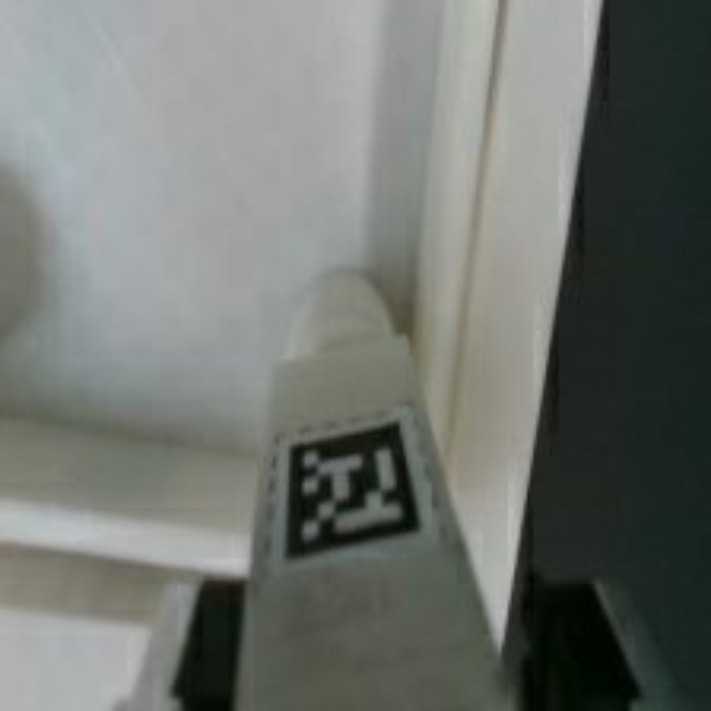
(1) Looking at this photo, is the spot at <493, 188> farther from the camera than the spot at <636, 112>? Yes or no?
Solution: no
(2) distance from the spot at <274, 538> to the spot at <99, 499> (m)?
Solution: 0.072
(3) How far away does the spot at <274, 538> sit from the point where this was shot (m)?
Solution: 0.081
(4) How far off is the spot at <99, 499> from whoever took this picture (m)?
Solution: 0.129
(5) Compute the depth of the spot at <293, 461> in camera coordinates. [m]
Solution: 0.091
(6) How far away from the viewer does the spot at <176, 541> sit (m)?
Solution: 0.126
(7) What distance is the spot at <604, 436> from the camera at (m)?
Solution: 0.160
